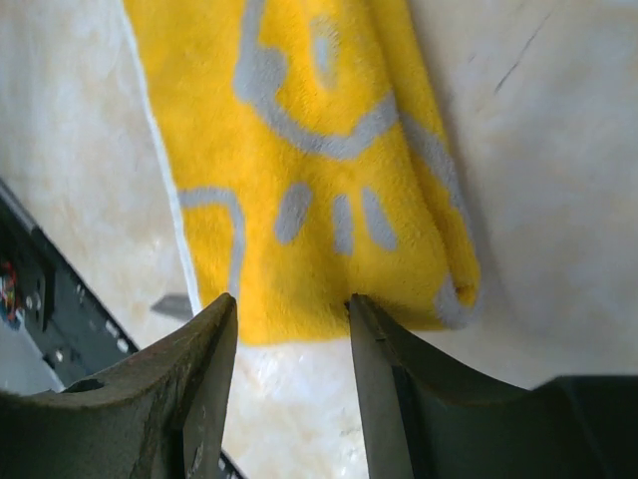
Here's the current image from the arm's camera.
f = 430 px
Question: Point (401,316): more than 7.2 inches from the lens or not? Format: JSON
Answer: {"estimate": false}

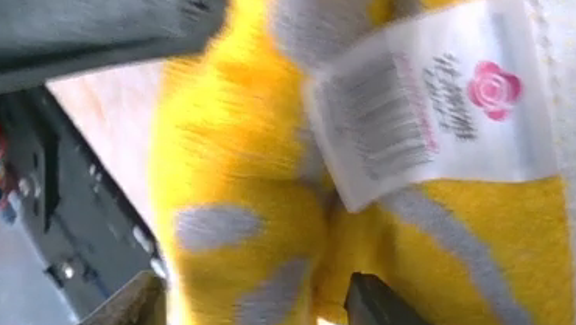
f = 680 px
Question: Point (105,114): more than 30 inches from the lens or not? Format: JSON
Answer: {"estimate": false}

